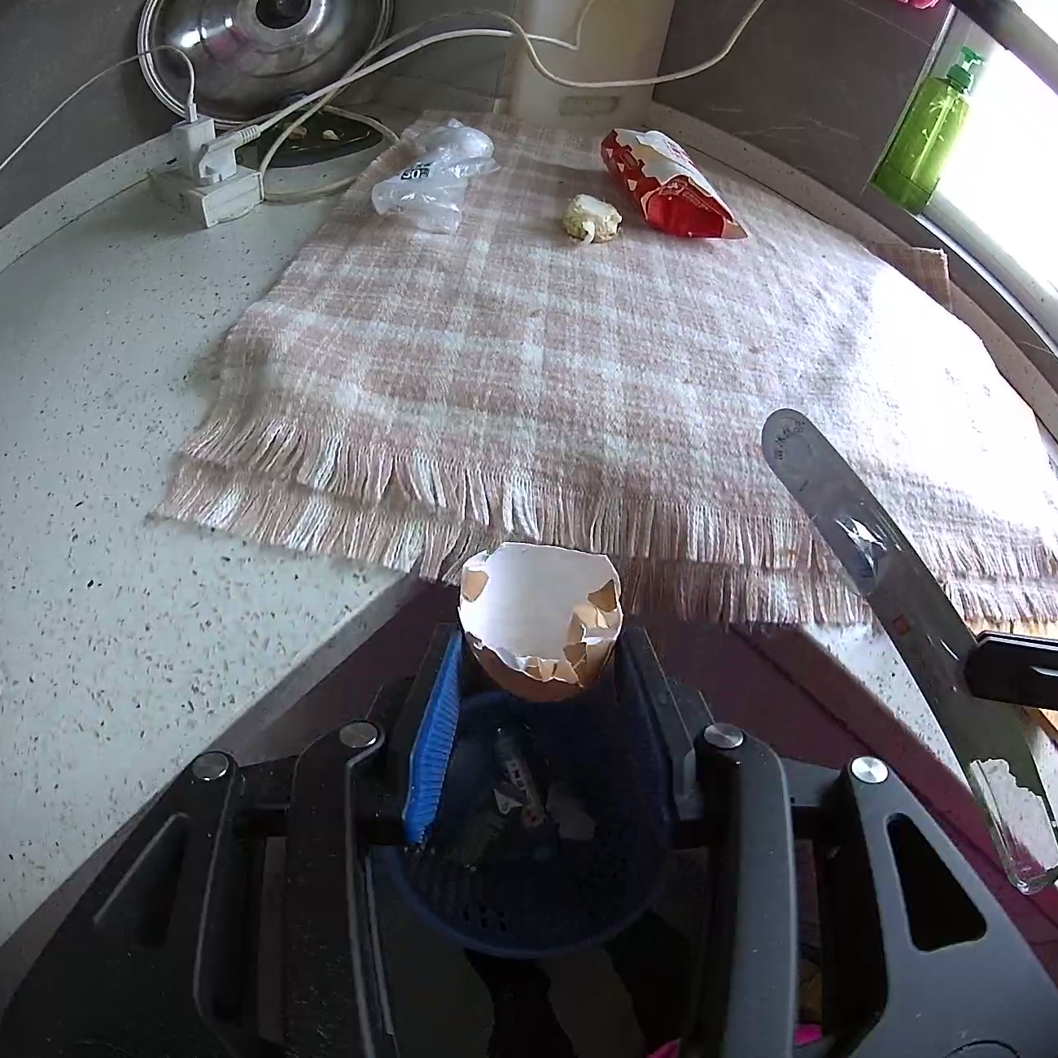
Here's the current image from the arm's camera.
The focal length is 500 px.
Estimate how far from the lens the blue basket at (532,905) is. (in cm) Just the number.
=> 39.0
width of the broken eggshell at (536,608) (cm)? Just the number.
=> 3.8
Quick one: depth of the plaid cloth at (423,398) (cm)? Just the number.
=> 20.7
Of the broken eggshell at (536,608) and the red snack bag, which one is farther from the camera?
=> red snack bag
